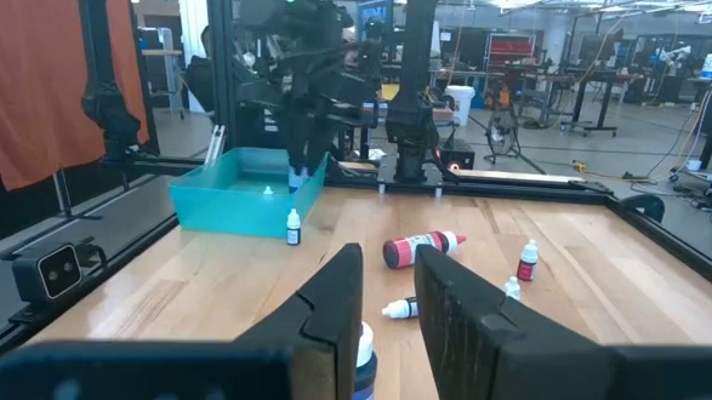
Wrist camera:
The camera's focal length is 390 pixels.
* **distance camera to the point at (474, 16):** 4.01 m.
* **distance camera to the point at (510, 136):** 4.02 m.
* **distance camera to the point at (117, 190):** 2.91 m.
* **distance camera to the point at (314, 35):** 0.45 m.
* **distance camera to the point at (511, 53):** 4.11 m.
